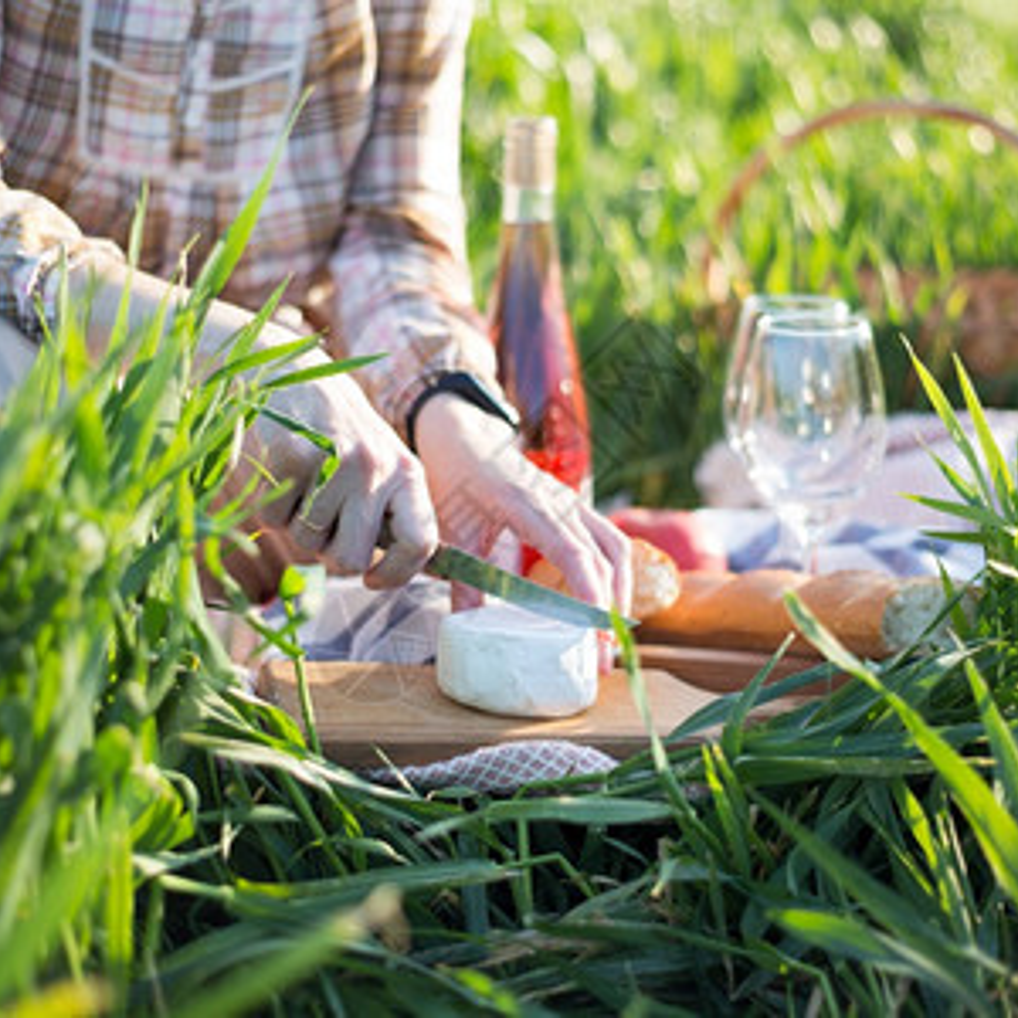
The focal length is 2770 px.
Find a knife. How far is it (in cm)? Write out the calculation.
Pixel: (514, 588)
Opposite edges: (432, 558), (632, 626)
Size in pixels = √((632 - 432)² + (626 - 558)²) = 211 px
Physical size ≈ 12.5 cm
Depth = focal length · physical size / size in pixels = 2770 · 12.5 / 211 = 164.1 cm
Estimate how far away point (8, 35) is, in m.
1.921
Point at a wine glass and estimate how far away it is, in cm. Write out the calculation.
Pixel: (809, 415)
Opposite edges: (809, 313), (809, 571)
Size in pixels = 571 - 313 = 258 px
Physical size ≈ 18.4 cm
Depth = focal length · physical size / size in pixels = 2770 · 18.4 / 258 = 197.6 cm
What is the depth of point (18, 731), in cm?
128.2
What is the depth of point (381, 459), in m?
1.634
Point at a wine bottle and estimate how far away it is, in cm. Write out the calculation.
Pixel: (537, 310)
Opposite edges: (517, 120), (564, 483)
Size in pixels = √((564 - 517)² + (483 - 120)²) = 366 px
Physical size ≈ 27.9 cm
Depth = focal length · physical size / size in pixels = 2770 · 27.9 / 366 = 211.2 cm
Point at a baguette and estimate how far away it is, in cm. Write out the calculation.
Pixel: (826, 598)
Opposite edges: (643, 622), (941, 609)
Size in pixels = √((941 - 643)² + (622 - 609)²) = 298 px
Physical size ≈ 19.6 cm
Depth = focal length · physical size / size in pixels = 2770 · 19.6 / 298 = 182.2 cm
